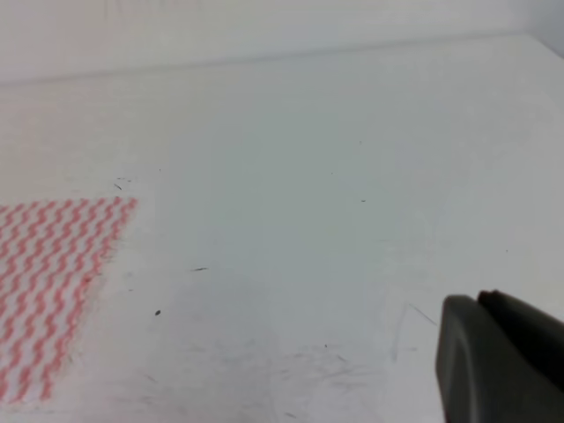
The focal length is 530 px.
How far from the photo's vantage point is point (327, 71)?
603 millimetres

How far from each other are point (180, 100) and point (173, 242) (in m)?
0.25

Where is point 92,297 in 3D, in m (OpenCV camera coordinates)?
(-0.112, 0.044, 0.338)

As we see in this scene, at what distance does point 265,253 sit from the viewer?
1.164ft

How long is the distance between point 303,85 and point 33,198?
0.969 ft

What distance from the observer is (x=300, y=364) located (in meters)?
0.29

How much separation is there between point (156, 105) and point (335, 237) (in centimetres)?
29.6

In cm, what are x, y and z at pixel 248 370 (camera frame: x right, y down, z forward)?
(-1.2, 7.6, 28.5)

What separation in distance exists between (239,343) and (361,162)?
0.21 metres

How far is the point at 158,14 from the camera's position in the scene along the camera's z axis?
631 millimetres

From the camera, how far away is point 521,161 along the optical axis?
16.96 inches

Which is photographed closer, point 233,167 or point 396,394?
point 396,394

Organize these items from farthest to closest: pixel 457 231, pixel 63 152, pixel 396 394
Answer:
pixel 63 152, pixel 457 231, pixel 396 394

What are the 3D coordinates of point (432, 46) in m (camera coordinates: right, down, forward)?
(0.189, -0.214, 0.639)

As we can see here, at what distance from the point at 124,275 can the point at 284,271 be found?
0.10 m

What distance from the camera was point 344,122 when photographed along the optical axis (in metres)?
0.50

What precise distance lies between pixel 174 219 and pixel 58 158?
0.553 ft

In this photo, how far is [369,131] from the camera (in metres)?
0.48

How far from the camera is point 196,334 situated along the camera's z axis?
0.30 metres

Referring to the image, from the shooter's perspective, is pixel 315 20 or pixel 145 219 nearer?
pixel 145 219

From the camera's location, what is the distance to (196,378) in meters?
0.28

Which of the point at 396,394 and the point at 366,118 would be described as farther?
the point at 366,118

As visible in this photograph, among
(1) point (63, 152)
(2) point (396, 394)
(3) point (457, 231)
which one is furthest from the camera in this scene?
(1) point (63, 152)
